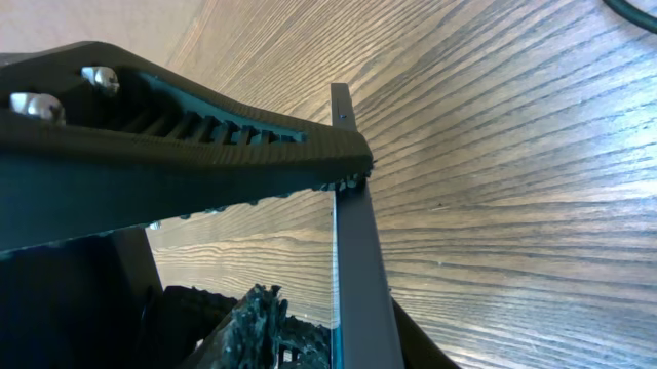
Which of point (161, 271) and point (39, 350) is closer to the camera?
point (39, 350)

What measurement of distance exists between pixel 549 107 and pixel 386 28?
12.7cm

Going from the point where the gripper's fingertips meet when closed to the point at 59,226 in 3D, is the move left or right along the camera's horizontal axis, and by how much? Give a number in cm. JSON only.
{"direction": "left", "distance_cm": 4.0}

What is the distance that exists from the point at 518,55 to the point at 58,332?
8.62 inches

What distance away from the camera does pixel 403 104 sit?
0.232 m

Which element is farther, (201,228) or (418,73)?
(201,228)

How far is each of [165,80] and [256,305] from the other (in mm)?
59

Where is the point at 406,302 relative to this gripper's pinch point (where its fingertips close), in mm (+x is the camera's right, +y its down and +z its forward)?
(57, 50, 140)

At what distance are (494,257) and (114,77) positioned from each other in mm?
194

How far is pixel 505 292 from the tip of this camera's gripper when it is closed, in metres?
0.135

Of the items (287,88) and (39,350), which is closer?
(39,350)

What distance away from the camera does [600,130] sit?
0.150 metres

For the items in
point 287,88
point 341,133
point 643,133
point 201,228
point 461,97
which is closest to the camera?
point 341,133

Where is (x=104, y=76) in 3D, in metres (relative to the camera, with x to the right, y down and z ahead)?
(-0.049, -0.024, 0.073)

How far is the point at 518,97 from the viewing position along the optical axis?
0.576 ft

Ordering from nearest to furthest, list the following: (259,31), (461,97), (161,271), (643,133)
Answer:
(643,133), (461,97), (259,31), (161,271)

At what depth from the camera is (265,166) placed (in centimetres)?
6.1

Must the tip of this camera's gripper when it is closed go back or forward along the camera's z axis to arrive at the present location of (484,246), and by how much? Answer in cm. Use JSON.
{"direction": "forward", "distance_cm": 9.7}

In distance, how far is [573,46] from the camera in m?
0.157

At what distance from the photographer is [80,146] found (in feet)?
0.155

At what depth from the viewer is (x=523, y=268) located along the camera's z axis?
6.91 inches

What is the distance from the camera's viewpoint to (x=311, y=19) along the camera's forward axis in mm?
309

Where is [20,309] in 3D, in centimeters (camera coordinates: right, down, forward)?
(-6.2, 2.6, 6.8)

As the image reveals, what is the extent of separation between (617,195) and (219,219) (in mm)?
444

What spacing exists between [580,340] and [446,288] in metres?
0.070

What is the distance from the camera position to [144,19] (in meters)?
0.551

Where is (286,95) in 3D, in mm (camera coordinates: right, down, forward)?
(-40, -90, 343)
